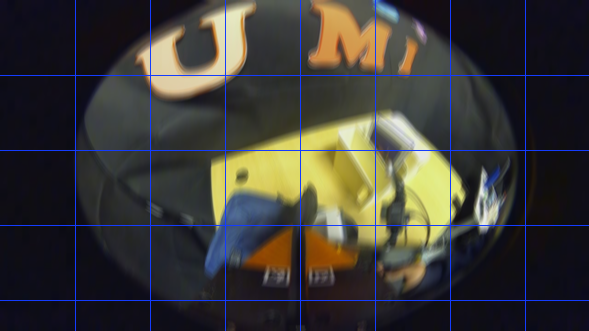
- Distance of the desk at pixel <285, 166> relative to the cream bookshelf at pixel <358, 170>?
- Around 12.2in.
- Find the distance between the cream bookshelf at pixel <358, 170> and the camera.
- Around 16.3in.
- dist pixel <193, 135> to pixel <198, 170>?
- Around 9.3in.
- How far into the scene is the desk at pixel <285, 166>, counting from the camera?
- Around 24.3in.
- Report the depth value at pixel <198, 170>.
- Around 23.2in.
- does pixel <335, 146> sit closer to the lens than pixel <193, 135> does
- No.
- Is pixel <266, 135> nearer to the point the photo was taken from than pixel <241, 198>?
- No.
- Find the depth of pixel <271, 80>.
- Around 14.3in.
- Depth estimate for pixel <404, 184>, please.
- Around 19.8in.
